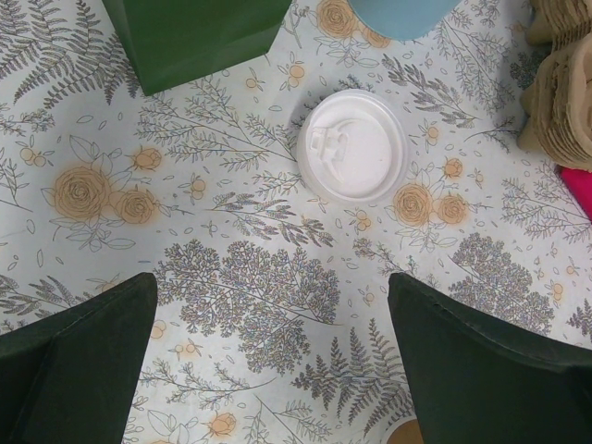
**Is the spot at (541, 348) nearer to the point the photo was taken from than the spot at (324, 368)?**
yes

**depth from camera for the spot at (293, 264)
(in centimeters) Round it. Use a full sentence.**
The estimated depth of the spot at (293, 264) from the camera is 34 cm.

**How far is the spot at (541, 348) from the spot at (466, 178)? (in centimeters) Round it. Use a full sentence.**
The straight-line distance between the spot at (541, 348) and the spot at (466, 178) is 33 cm.

**How much farther into the scene does the spot at (419, 86) lie than the spot at (60, 125)? (in centimeters) Round it. Use a full sentence.**
Behind the spot at (60, 125), at a greater camera distance, sits the spot at (419, 86), by 8 cm.

**At what distance from the camera does the spot at (466, 178) appear? (in centimeters) Round it. Use a full sentence.**
The distance from the camera to the spot at (466, 178) comes out to 38 cm.

**camera to the spot at (494, 421) distance pls
(in centimeters) Round it. Use a full sentence.**
The spot at (494, 421) sits 8 cm from the camera.

